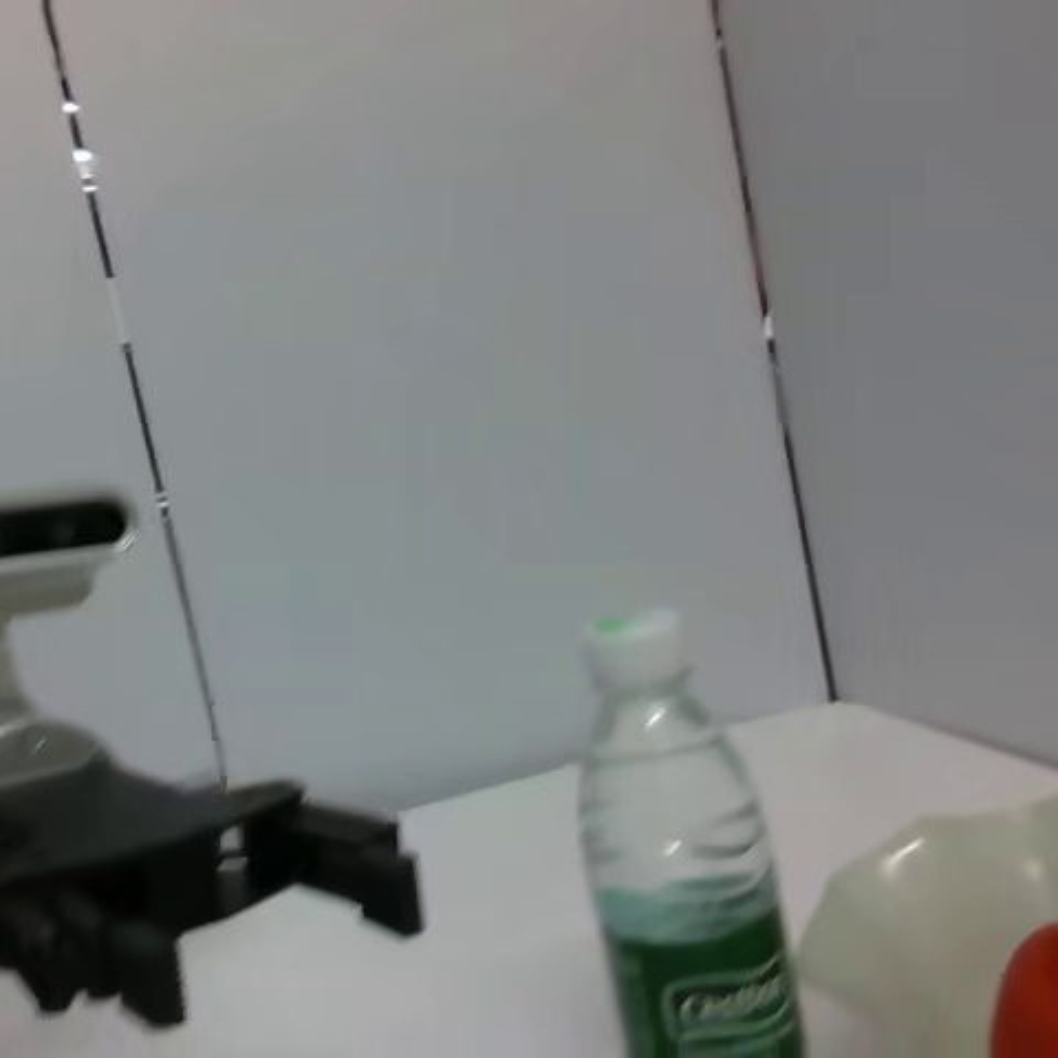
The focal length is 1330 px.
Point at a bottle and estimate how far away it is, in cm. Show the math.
Pixel: (677, 860)
Endpoints: (587, 861), (762, 826)
Size in the image = √((762 - 587)² + (861 - 826)²) = 178 px
Actual size ≈ 5.6 cm
Depth = focal length · actual size / size in the image = 1330 · 5.6 / 178 = 41.8 cm
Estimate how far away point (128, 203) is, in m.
0.79
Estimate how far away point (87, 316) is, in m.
0.79
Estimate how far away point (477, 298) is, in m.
0.83
